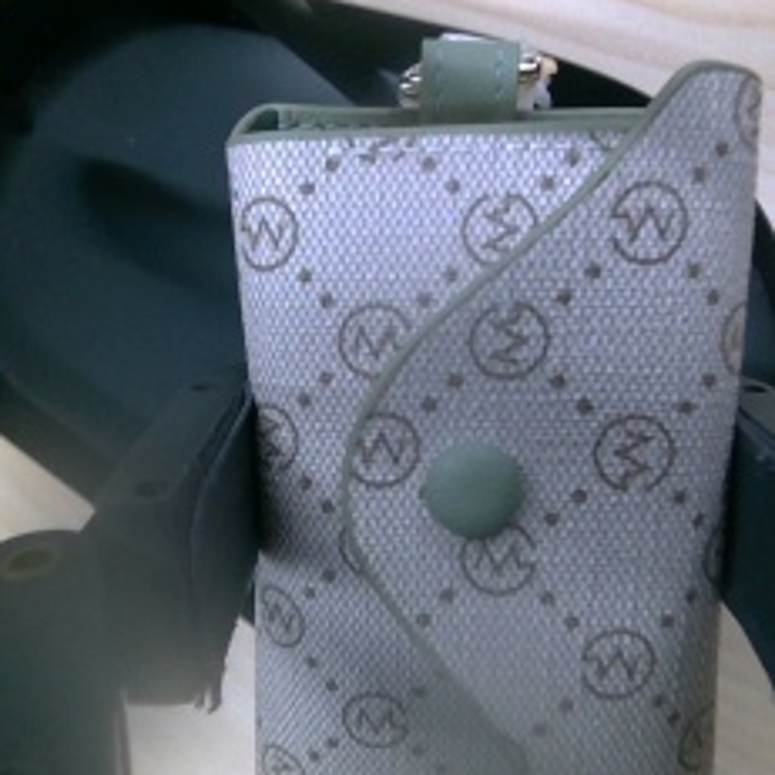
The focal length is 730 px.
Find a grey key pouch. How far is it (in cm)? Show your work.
Position in the image: (501, 474)
Edge pixels: (260, 407), (736, 407)
Size in pixels = 736 - 260 = 476 px
Actual size ≈ 5.2 cm
Distance from the camera = focal length · actual size / size in pixels = 730 · 5.2 / 476 = 8.0 cm
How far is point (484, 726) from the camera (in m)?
0.083
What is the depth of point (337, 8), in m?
0.187
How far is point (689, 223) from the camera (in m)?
0.072
